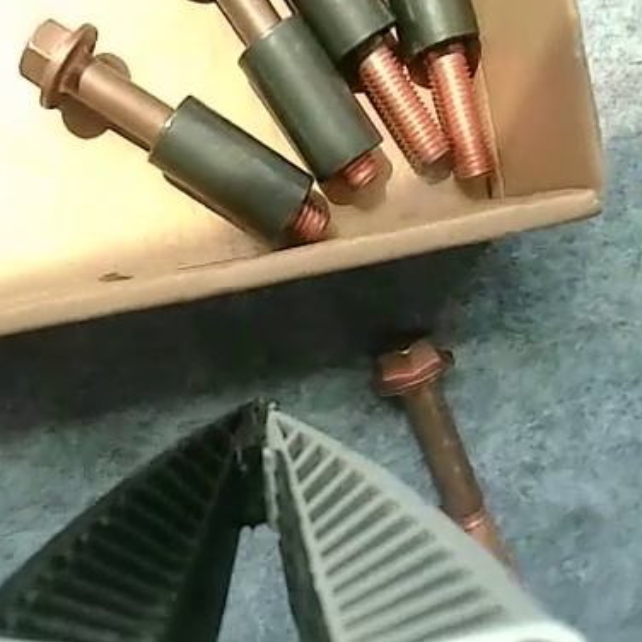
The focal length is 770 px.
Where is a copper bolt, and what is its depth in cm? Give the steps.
Position in the image: (463, 122)
Edge pixels: (444, 47), (476, 178)
Span in the image = sqrt((476 - 444)^2 + (178 - 47)^2) = 135 px
Actual span: about 3.2 cm
Distance from the camera = focal length * actual span / span in the image = 770 * 3.2 / 135 = 18.3 cm
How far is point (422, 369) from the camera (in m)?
0.179
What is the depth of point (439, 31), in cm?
17.7
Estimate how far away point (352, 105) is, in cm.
17.5
